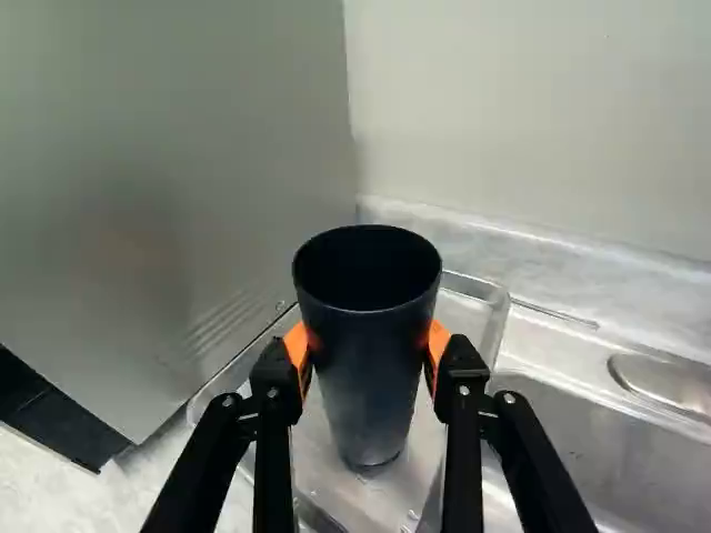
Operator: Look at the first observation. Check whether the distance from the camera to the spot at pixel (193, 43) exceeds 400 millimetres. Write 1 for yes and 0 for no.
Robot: 0
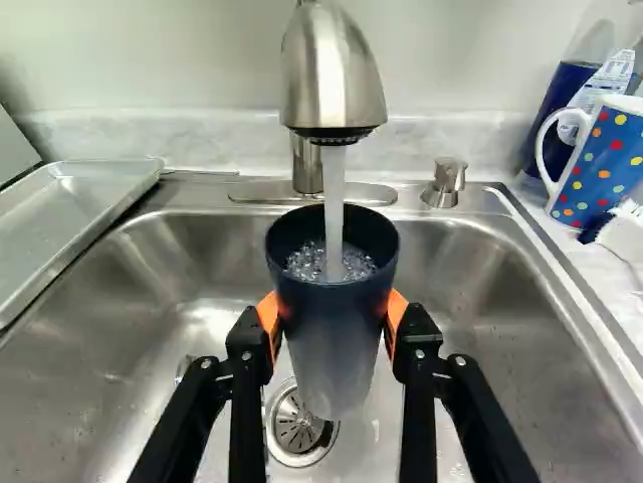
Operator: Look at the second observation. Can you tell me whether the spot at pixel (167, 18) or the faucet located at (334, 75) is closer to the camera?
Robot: faucet located at (334, 75)
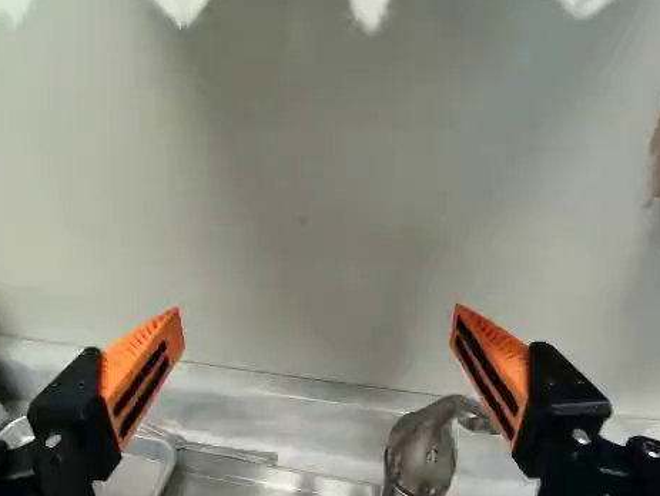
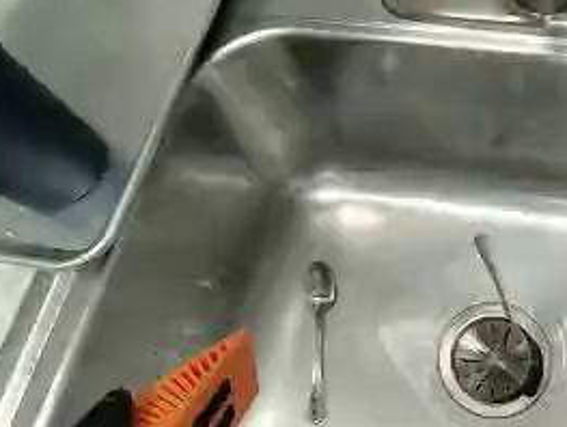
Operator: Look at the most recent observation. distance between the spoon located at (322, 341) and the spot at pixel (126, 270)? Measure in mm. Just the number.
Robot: 215
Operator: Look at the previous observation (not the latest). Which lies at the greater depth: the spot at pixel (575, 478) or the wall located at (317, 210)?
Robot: wall located at (317, 210)
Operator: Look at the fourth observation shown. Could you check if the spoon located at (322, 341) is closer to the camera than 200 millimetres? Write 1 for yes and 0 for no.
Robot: 0
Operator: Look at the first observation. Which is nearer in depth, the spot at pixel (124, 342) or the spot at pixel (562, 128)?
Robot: spot at pixel (124, 342)
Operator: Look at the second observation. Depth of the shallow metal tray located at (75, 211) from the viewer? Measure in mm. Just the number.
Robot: 358
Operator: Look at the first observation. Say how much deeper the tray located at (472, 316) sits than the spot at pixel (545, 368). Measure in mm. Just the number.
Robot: 57
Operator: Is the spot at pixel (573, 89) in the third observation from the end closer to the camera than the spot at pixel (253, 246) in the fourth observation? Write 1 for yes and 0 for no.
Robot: 1
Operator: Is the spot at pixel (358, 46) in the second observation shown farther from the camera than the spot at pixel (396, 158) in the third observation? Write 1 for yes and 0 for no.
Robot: 0
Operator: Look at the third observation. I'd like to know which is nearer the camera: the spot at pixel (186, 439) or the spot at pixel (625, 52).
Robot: spot at pixel (625, 52)
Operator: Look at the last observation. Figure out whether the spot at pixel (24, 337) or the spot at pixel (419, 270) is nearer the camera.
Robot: spot at pixel (24, 337)
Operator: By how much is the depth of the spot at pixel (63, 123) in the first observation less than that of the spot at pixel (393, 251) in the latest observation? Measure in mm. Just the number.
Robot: 424
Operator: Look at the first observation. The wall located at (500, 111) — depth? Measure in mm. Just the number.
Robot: 300
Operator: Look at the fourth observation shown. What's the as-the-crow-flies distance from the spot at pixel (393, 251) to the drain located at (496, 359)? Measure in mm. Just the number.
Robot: 158
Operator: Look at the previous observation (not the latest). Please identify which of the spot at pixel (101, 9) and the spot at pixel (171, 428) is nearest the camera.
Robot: spot at pixel (101, 9)
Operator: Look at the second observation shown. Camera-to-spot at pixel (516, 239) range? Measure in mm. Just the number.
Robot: 301
